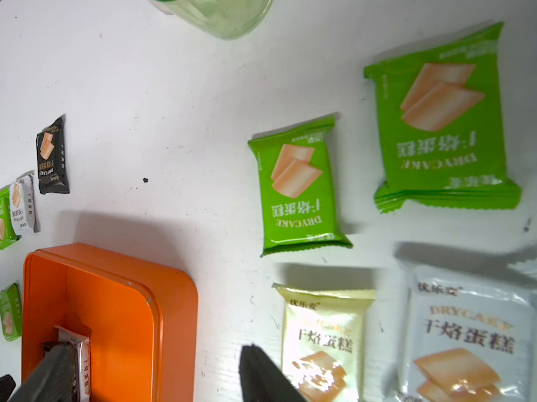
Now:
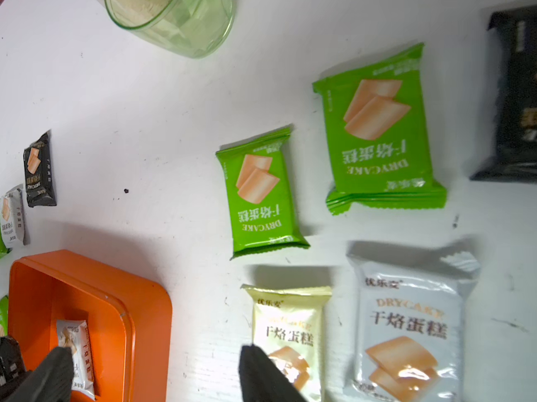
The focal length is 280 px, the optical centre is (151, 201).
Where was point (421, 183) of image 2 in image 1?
[492, 180]
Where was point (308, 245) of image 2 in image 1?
[351, 244]
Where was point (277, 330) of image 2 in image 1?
[311, 334]
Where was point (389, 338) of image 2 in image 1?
[443, 349]
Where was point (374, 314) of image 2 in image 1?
[426, 322]
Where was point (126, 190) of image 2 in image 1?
[146, 179]
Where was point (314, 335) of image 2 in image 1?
[353, 341]
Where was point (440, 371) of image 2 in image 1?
[503, 389]
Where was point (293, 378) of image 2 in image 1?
[327, 385]
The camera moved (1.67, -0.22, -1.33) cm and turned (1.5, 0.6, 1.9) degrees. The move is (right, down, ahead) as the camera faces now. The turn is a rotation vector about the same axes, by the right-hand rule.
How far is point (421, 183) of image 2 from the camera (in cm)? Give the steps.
In image 1: (492, 180)
Lens distortion: small
Without the rotation = (492, 180) rotated by (-1.5, -0.6, -1.9) degrees = (483, 177)
Parallax in x = 483 - 421 = 62 px
Pixels from centre = 483 - 151 = 332 px
Depth = (focal length * move right - pixels from centre * move ahead) / parallax = (280 * 1.67 - 332 * (-1.33)) / 62 = (467.6 - (-441.56)) / 62 = 909.16 / 62 = 14.7 cm
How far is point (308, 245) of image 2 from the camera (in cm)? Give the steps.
In image 1: (351, 244)
Lens distortion: small
Without the rotation = (351, 244) rotated by (-1.5, -0.6, -1.9) degrees = (349, 245)
Parallax in x = 349 - 308 = 41 px
Pixels from centre = 349 - 151 = 198 px
Depth = (focal length * move right - pixels from centre * move ahead) / parallax = (280 * 1.67 - 198 * (-1.33)) / 41 = (467.6 - (-263.34)) / 41 = 730.94 / 41 = 17.8 cm
